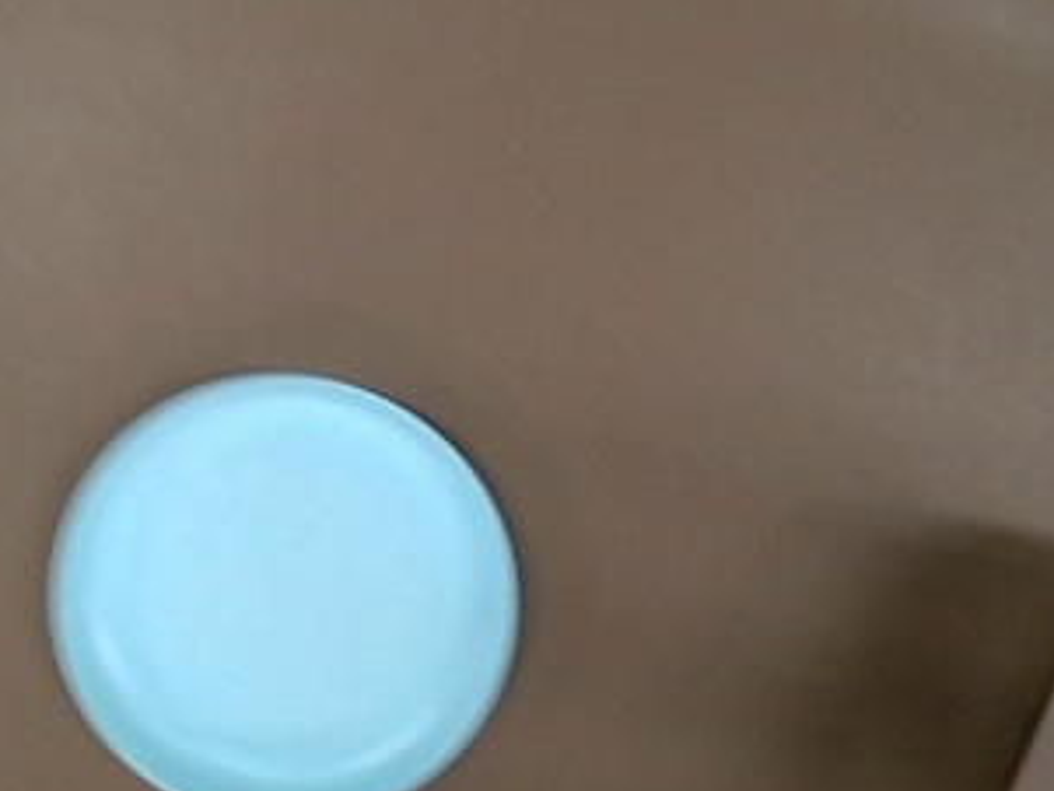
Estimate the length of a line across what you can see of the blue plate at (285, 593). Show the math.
True size ≈ 19.2 cm
Edges: (47, 600), (519, 600)
Size in the image = 519 − 47 = 472 px
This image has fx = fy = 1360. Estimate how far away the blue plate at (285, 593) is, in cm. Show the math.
Distance from the camera = focal length × true size / size in the image = 1360 × 19.2 / 472 = 55.3 cm
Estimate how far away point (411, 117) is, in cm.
55.1
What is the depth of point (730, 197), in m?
0.558
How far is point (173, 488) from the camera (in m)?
0.553
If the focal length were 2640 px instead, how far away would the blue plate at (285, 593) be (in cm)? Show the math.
Distance from the camera = focal length × true size / size in the image = 2640 × 19.2 / 472 = 107.4 cm
